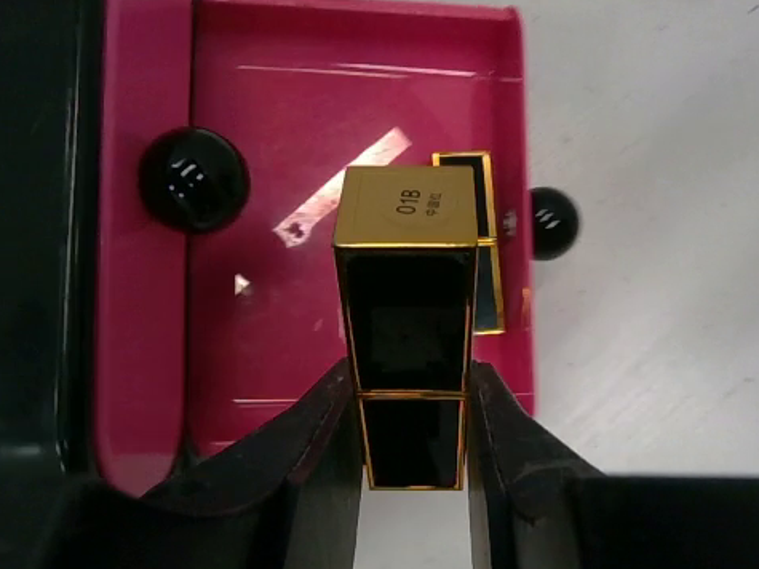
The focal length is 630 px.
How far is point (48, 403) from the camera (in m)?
0.145
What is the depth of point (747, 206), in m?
0.333
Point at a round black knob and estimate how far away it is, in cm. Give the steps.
Location: (194, 178)
Opposite edges: (139, 180), (248, 180)
Size in the image = 248 - 139 = 109 px
Real size ≈ 2.9 cm
Depth = focal length · real size / size in the image = 630 · 2.9 / 109 = 16.8 cm
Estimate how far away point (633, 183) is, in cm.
33.4
